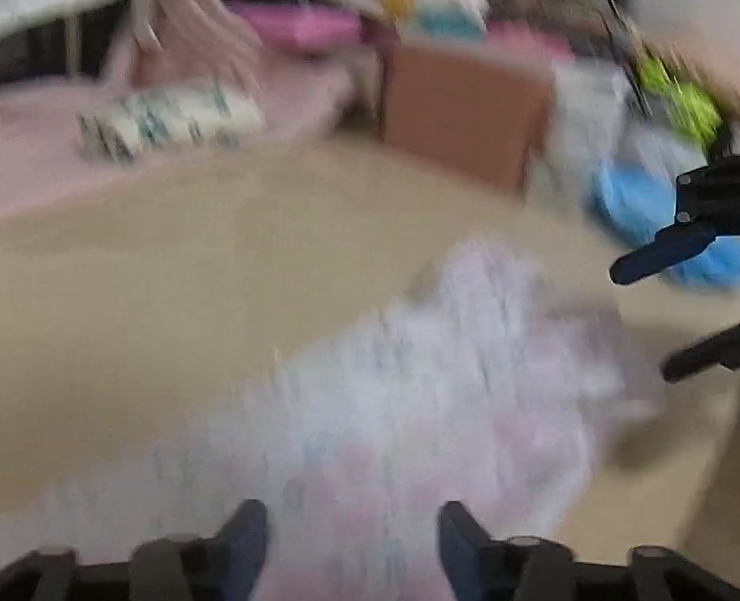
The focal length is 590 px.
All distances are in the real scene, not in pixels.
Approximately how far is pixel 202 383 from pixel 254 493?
0.077m

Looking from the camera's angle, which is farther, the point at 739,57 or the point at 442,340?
the point at 739,57

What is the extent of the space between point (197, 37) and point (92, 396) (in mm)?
568

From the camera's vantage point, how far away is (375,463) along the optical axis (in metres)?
0.242

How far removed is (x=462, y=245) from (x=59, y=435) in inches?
12.60

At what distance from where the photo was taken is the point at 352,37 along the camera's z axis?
2.314 ft

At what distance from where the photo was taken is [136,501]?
0.692ft

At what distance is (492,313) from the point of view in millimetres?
347

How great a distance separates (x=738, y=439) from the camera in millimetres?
1143

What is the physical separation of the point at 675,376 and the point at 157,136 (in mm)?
455

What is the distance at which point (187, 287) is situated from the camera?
1.152ft

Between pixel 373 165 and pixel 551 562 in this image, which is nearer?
pixel 551 562

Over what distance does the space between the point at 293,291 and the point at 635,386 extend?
21.6cm

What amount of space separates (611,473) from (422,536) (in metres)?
0.107

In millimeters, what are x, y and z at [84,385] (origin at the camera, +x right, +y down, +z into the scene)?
(-143, 40, 265)

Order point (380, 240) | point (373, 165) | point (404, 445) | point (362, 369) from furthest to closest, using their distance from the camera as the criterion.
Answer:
point (373, 165) → point (380, 240) → point (362, 369) → point (404, 445)

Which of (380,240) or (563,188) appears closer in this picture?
(380,240)

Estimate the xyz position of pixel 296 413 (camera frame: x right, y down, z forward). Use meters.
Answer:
(-0.034, 0.052, 0.263)

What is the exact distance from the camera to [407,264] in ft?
1.351

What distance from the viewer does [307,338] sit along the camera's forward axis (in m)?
0.321

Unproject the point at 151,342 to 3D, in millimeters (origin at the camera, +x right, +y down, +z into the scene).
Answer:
(-118, 21, 301)

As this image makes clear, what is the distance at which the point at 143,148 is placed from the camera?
0.484 metres

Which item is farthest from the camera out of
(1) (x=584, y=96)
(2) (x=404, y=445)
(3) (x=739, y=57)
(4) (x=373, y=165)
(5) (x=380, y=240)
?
(3) (x=739, y=57)
